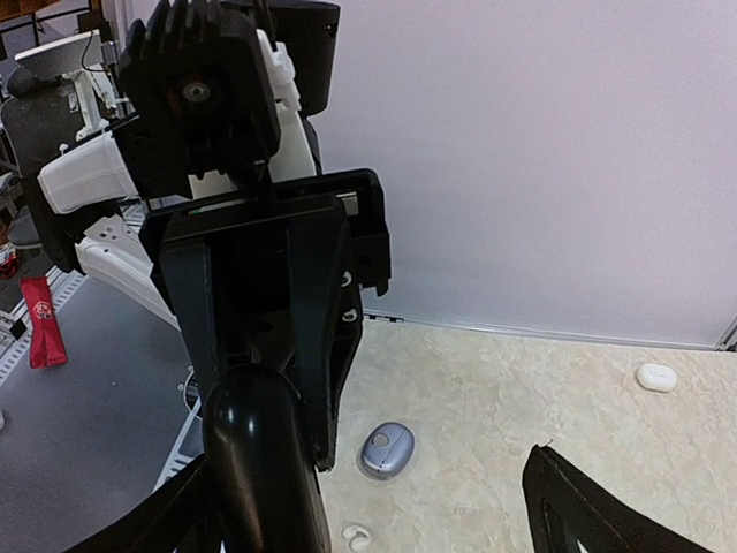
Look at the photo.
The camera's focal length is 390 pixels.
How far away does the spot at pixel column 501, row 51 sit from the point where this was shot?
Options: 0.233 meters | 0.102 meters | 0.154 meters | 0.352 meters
0.352 meters
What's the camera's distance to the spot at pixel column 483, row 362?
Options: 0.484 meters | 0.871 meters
0.484 meters
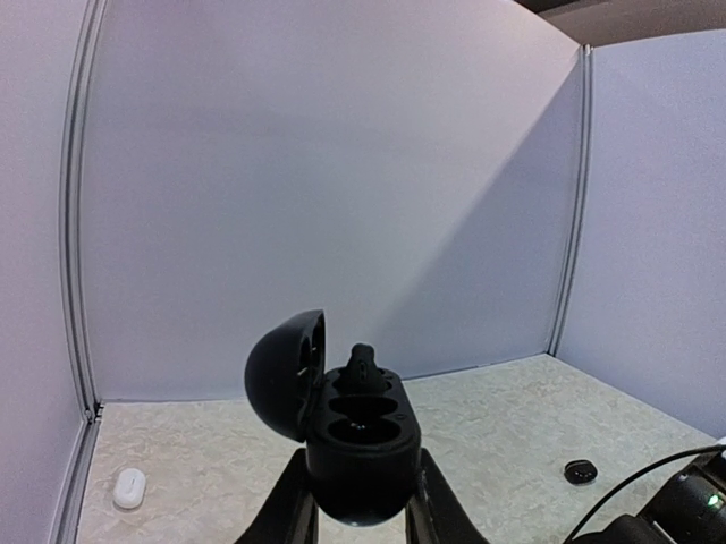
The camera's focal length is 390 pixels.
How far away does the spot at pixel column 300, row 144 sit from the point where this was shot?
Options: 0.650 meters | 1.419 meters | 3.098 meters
0.650 meters
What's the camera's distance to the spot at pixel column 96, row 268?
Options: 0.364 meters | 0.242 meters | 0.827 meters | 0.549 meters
0.549 meters
